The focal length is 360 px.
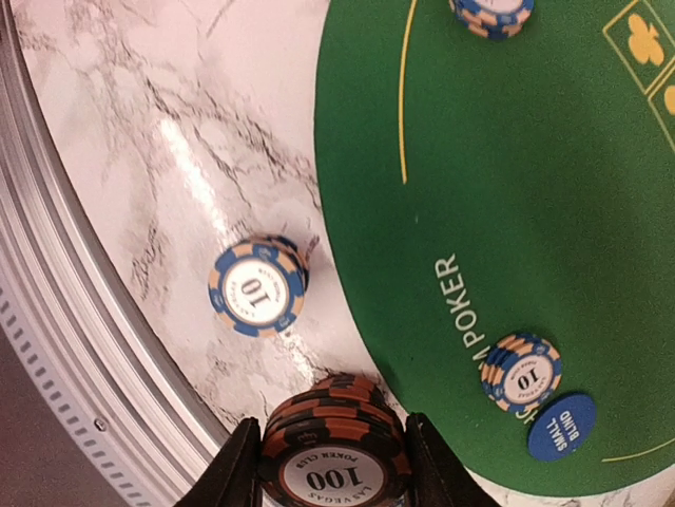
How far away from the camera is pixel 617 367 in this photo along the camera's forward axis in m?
0.16

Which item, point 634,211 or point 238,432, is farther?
point 634,211

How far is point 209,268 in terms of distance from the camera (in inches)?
6.64

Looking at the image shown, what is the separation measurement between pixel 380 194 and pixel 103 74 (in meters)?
0.16

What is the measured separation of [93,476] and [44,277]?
0.17 meters

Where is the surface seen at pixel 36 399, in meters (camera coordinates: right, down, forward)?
(-0.226, 0.115, 0.200)

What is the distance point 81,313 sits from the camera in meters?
0.18

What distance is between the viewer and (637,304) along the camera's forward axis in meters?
0.15

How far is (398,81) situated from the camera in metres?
0.15

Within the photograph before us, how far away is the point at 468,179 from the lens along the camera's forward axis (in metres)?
0.15

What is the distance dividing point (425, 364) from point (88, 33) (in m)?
0.26

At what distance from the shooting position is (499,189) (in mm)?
151

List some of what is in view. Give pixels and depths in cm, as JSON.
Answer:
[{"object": "blue button disc", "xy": [561, 427], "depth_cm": 16.5}, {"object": "metal table rail", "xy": [64, 349], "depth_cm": 18.8}]

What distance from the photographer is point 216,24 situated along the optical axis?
0.485 ft

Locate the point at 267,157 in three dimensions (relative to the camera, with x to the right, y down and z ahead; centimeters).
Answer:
(-2.8, -4.1, 15.8)

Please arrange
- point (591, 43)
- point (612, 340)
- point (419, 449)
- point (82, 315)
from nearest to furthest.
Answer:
point (419, 449) < point (591, 43) < point (612, 340) < point (82, 315)

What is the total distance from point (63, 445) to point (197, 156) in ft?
0.83

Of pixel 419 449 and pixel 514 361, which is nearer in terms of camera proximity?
pixel 419 449
